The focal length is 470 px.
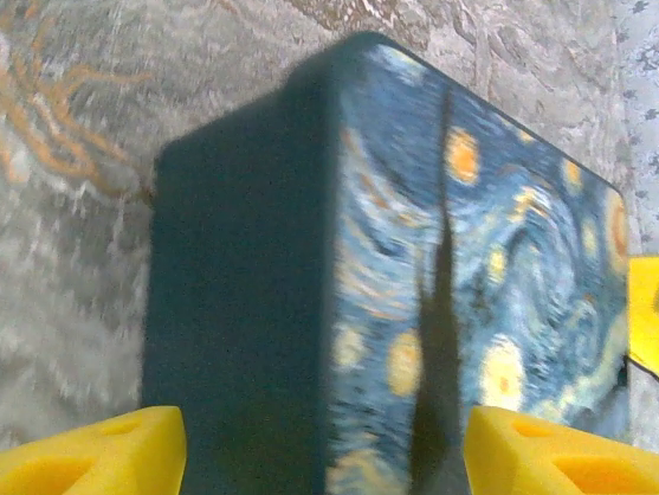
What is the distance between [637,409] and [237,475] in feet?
1.738

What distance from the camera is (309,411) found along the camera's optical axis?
0.077 m

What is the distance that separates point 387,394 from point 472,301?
0.034 metres

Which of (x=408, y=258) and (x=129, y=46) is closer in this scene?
(x=408, y=258)

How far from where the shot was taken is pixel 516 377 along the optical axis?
118mm

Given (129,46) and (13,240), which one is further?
(129,46)

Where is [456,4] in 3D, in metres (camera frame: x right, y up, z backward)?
(0.070, 0.134, -0.261)

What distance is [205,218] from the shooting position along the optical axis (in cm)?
10.8

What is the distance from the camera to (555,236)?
13.8 cm

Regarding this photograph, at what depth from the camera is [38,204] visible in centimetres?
11.0

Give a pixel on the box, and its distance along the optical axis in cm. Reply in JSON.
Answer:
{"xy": [407, 293], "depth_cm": 8.9}

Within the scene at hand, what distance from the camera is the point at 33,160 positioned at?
0.110 meters

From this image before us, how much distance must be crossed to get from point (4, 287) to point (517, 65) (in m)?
0.319

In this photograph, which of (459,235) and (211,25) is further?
(211,25)

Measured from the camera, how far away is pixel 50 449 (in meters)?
0.071

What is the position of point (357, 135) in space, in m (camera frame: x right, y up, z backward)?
(0.005, 0.020, -0.083)

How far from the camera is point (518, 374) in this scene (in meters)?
0.119

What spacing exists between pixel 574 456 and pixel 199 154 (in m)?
0.098
